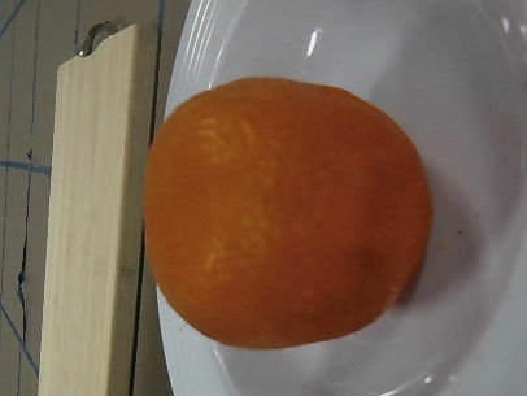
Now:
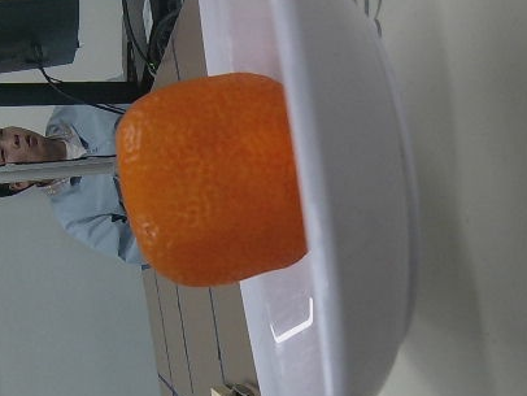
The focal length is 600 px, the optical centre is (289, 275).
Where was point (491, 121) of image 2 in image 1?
out of view
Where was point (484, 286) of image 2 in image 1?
out of view
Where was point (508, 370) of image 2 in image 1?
out of view
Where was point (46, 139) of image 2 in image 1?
out of view
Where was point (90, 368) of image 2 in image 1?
out of view
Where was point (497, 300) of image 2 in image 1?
out of view
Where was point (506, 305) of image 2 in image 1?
out of view
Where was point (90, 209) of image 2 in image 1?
out of view
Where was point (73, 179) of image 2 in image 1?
out of view
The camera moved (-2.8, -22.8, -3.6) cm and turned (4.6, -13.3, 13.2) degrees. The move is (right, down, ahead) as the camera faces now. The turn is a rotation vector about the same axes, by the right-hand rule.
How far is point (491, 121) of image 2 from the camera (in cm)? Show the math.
Match in image 1: out of view, so can't triangulate
Depth by eye ~ 18.7 cm
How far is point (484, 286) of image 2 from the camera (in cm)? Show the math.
Match in image 1: out of view, so can't triangulate
Depth by eye ~ 20.1 cm
